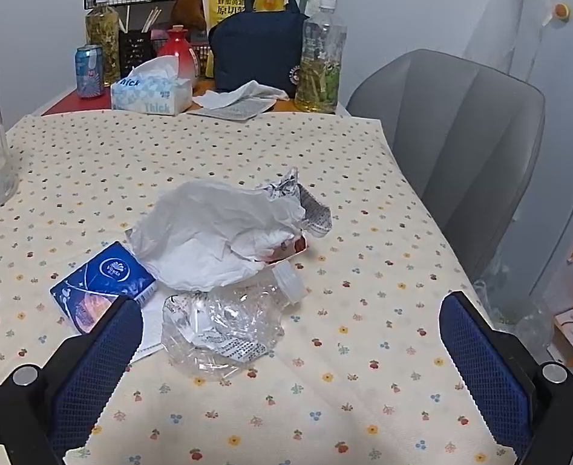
Prompt: How far does the blue tissue packet near (x=106, y=286) sit from the crumpled white plastic bag near (x=212, y=238)?
Response: 0.090 m

Prompt: distance the tissue box near (x=151, y=93) and pixel (x=123, y=453)
Response: 0.574 m

Prompt: how far between pixel (x=320, y=37) and the navy bag near (x=257, y=48)
Response: 0.145 m

Prompt: Pixel (x=320, y=91) from pixel (x=538, y=196), distance?
Response: 0.866 m

Prompt: Length of the straight line joining pixel (x=571, y=128) and pixel (x=319, y=444)?
Response: 1.146 m

Prompt: Camera-to-navy bag near (x=257, y=48) range?
Response: 0.697 m

Prompt: How far does the tissue box near (x=151, y=93) lie from the point of view of this shot?
Response: 0.591 m

